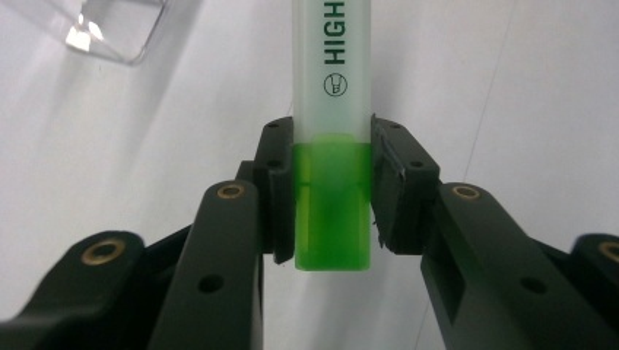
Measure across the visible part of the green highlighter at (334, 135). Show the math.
Real span ≈ 2.2 cm
Edge pixels: (293, 135), (369, 135)
Span in pixels = 369 - 293 = 76 px
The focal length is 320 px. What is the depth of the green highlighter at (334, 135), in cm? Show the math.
Depth = focal length · real span / span in pixels = 320 · 2.2 / 76 = 9.3 cm
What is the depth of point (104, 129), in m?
0.183
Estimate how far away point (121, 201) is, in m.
0.171
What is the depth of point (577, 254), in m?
0.065
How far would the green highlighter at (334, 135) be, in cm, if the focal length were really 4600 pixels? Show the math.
Depth = focal length · real span / span in pixels = 4600 · 2.2 / 76 = 133.2 cm
